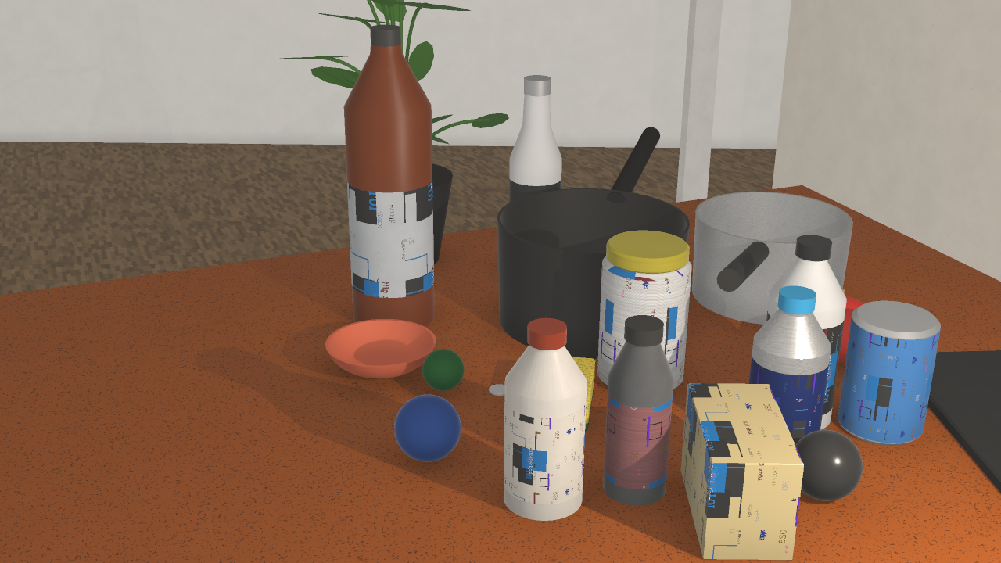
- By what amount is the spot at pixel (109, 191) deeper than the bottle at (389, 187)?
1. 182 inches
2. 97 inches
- 2
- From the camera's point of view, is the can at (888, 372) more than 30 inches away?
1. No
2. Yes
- 2
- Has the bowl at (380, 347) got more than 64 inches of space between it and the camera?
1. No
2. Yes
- 1
